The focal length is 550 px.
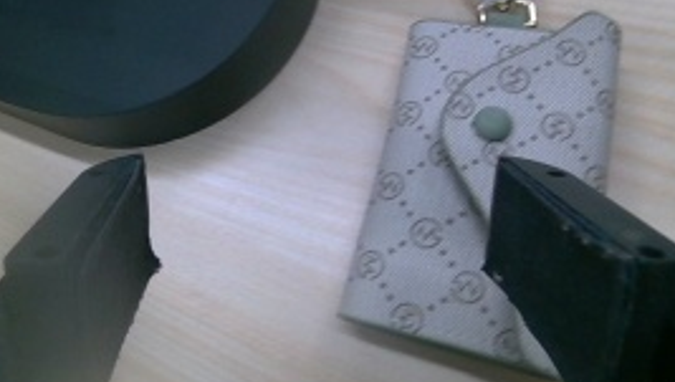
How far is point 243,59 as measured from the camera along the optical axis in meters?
0.184

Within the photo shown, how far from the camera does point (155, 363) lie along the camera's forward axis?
0.592ft

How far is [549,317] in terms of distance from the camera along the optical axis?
0.290ft

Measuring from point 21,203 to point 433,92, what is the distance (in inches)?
6.40

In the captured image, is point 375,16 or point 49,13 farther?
point 49,13

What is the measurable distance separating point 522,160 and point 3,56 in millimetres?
231

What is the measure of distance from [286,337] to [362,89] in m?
0.090

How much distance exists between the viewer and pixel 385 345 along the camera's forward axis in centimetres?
17.3

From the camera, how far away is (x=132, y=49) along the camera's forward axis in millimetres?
220

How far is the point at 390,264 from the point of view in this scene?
161mm

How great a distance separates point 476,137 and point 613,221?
0.082 metres

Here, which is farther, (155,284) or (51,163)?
(51,163)

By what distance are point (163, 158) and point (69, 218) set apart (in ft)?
0.440

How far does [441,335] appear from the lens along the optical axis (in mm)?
154

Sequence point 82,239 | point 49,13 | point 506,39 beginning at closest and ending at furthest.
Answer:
1. point 82,239
2. point 506,39
3. point 49,13

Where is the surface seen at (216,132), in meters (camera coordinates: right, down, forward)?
(-0.046, -0.022, 0.204)

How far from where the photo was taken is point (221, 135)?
0.203 metres

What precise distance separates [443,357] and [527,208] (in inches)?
3.58

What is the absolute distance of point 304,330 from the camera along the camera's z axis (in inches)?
7.00

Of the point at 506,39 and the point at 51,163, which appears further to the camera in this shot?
the point at 51,163

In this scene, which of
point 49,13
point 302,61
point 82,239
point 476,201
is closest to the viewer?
point 82,239

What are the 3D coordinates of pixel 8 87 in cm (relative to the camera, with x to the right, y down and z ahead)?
(-14.5, -4.5, 22.4)

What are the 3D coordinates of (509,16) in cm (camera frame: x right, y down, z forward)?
(5.8, -5.9, 19.1)
